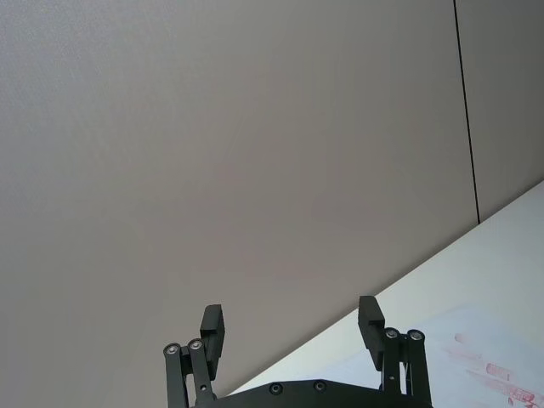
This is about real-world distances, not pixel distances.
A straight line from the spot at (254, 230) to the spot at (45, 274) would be 0.20 metres long.
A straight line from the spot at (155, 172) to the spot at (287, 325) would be 0.25 metres long.
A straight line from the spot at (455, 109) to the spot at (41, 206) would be 0.55 metres long.
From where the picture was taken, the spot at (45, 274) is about 0.28 metres away.
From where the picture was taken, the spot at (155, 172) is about 0.31 metres away.
